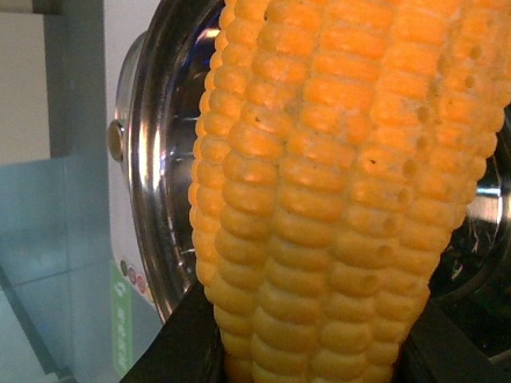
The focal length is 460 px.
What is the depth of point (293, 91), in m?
0.065
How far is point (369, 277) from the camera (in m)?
0.065
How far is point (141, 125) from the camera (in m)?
0.294
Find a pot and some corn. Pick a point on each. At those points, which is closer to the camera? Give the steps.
Pot: pixel (150, 129), depth ≈ 29.4 cm
Corn: pixel (374, 129), depth ≈ 6.2 cm
Comparison: 6.2 < 29.4
Closer to the camera: corn
